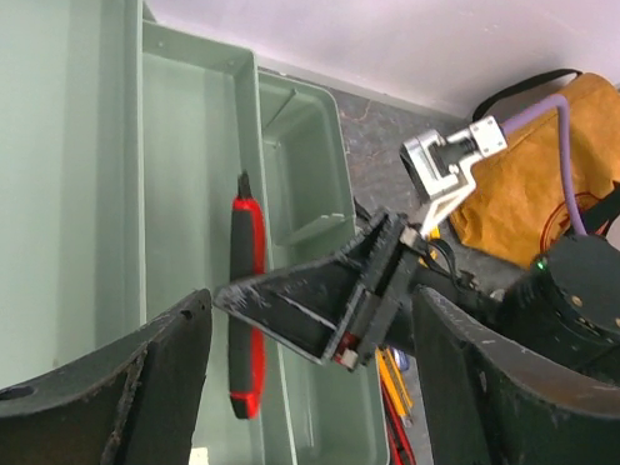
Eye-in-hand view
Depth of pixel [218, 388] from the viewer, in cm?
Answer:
Roughly 38.6 cm
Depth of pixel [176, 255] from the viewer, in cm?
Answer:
Roughly 40.4 cm
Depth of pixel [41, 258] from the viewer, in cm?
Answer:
Roughly 28.9 cm
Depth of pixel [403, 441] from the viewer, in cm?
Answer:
Roughly 59.2 cm
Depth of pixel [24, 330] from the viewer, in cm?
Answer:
Roughly 27.2 cm
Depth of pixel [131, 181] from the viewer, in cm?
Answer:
Roughly 30.3 cm
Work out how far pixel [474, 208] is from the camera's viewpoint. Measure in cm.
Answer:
Roughly 76.8 cm
